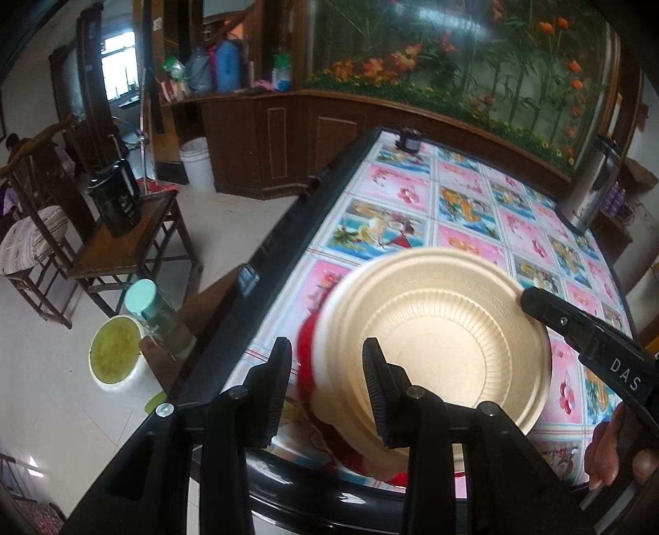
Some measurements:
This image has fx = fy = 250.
Operator: In this photo, does the spot at pixel x=263, y=112 lie less than 50 centimeters from the point the shot was taken from? Return a boolean.
Robot: False
Operator: Camera-to-spot at pixel x=503, y=388 range? Measure in centimeters. Number only.
Robot: 11.6
Operator: How far from the camera would you say the spot at pixel x=340, y=310 is? Measure in centimeters. Number only.
Robot: 13.8
Operator: how far away is the spot at pixel x=356, y=249 from the camera in this shot
Measure in centimeters. Number only.
Robot: 32.0
Operator: Which is farther out, the spot at pixel x=347, y=163 or the spot at pixel x=163, y=101?
Robot: spot at pixel x=163, y=101
Operator: Distance from camera to the spot at pixel x=359, y=183: does it exceed 65 centimeters? Return a boolean.
Robot: False
Operator: Between the spot at pixel x=163, y=101 and the spot at pixel x=263, y=112, what's the distance? Measure in centimeters. Number only.
Robot: 84.7
